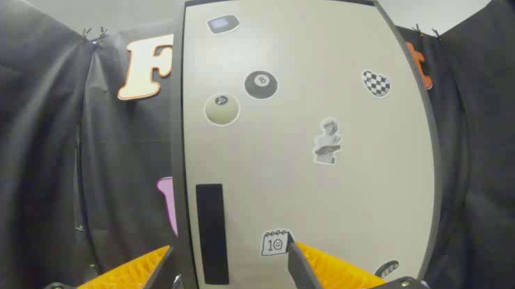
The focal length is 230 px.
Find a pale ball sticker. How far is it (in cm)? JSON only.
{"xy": [222, 108], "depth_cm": 26.5}
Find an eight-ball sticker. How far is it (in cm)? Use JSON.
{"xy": [261, 84], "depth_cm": 26.5}
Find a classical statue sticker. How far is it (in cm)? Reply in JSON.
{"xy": [327, 142], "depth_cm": 25.1}
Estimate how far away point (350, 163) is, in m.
0.246
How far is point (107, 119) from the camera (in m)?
0.706
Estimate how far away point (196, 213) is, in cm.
25.4
